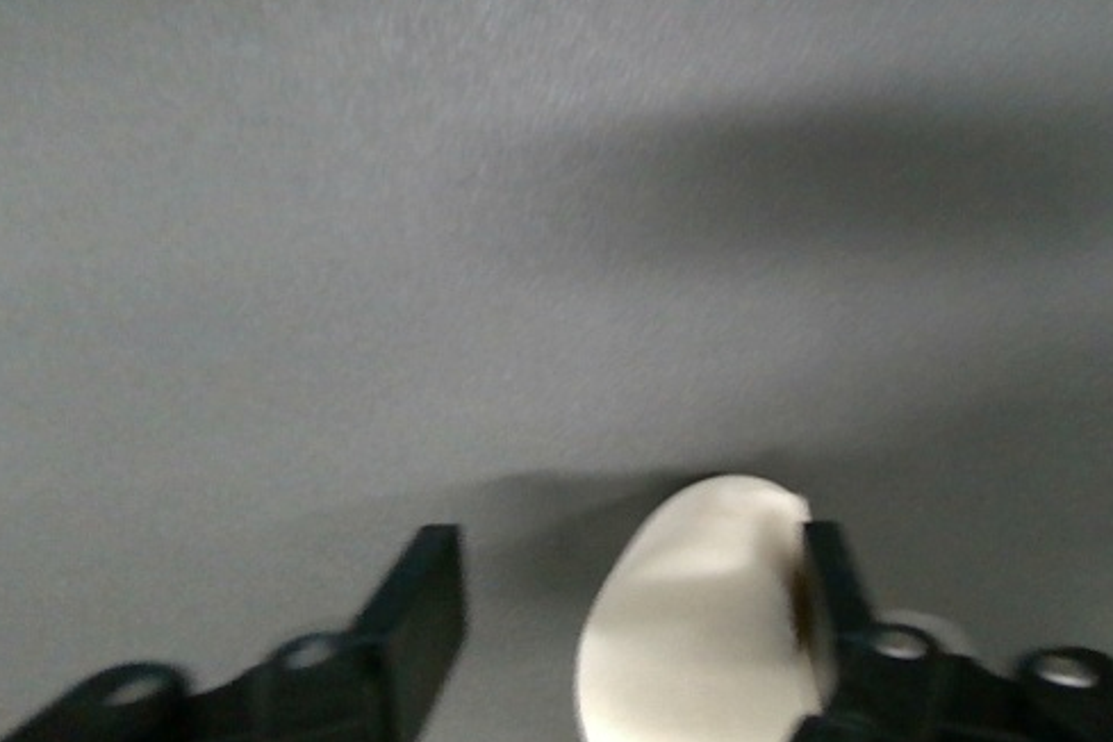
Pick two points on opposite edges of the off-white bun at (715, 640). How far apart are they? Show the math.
Actual span ≈ 3.6 cm
Edge pixels: (581, 640), (795, 640)
Apparent span = 795 − 581 = 214 px
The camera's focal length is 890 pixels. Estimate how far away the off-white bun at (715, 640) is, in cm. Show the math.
Depth = focal length × actual span / apparent span = 890 × 3.6 / 214 = 15.0 cm
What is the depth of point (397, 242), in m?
0.173
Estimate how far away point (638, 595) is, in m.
0.146
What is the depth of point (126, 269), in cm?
17.8
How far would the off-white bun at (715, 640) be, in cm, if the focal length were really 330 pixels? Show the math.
Depth = focal length × actual span / apparent span = 330 × 3.6 / 214 = 5.6 cm
